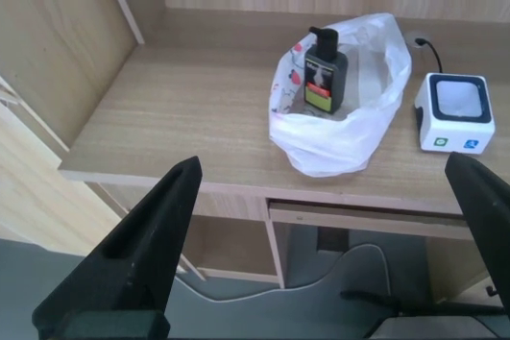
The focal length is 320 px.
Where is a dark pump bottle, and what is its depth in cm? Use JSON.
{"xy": [326, 66], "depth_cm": 46.4}
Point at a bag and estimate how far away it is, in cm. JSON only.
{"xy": [327, 143], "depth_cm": 41.4}
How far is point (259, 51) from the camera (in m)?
0.637
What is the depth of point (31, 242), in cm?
117.7
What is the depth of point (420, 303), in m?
1.027
